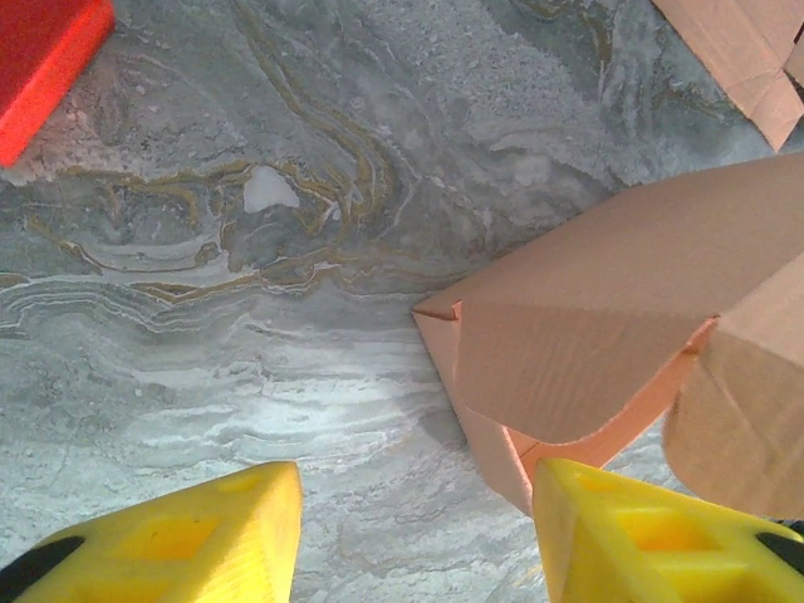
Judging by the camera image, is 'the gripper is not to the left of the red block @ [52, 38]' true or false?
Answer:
true
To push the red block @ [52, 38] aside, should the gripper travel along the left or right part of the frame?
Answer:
left
